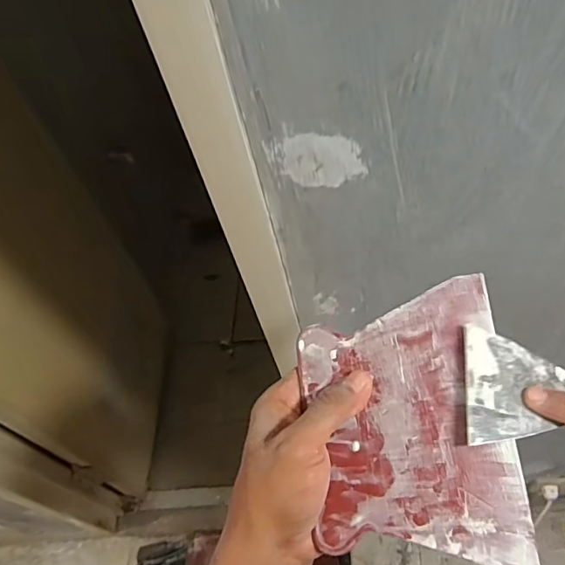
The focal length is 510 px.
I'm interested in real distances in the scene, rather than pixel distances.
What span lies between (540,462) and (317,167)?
95.8cm

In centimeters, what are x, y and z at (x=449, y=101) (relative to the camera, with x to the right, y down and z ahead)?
(10.8, -11.1, 32.9)

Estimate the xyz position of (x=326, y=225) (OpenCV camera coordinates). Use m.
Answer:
(0.040, -0.043, 0.432)

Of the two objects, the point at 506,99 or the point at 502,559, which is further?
the point at 506,99

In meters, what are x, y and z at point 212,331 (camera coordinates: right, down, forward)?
(-0.216, 0.183, 1.814)

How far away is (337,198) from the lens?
0.407 meters

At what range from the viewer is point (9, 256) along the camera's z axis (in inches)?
44.51

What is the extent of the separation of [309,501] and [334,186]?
0.230 m

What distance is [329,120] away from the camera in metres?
0.352

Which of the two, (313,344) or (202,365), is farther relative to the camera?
(202,365)

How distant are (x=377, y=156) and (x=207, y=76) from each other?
118mm

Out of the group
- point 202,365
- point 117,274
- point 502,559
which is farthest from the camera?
point 202,365

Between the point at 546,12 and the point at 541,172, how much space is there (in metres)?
0.113

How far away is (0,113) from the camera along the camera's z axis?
1137 mm

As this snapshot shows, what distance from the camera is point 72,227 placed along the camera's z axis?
131.4cm

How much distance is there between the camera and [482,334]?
0.295 m

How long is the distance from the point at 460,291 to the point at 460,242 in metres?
0.128

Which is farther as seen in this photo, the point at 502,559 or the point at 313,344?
the point at 313,344

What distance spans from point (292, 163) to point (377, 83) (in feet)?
0.277

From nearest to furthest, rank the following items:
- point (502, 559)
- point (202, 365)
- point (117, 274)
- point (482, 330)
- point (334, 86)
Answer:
point (502, 559)
point (482, 330)
point (334, 86)
point (117, 274)
point (202, 365)

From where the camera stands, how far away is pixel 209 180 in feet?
1.320

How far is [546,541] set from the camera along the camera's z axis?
1.219m

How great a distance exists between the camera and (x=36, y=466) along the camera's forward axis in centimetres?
117.2
